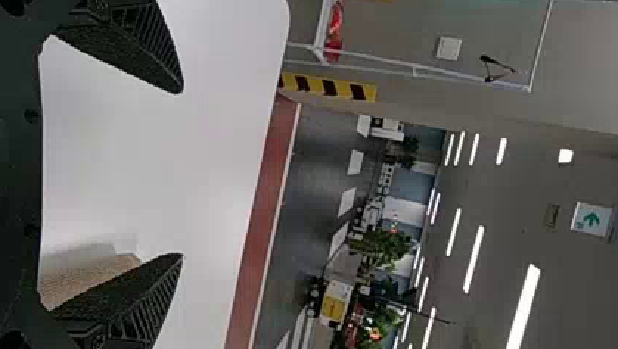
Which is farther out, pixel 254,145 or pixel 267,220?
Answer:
Pixel 267,220
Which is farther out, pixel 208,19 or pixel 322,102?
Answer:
Pixel 322,102
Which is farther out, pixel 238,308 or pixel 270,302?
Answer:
Pixel 270,302
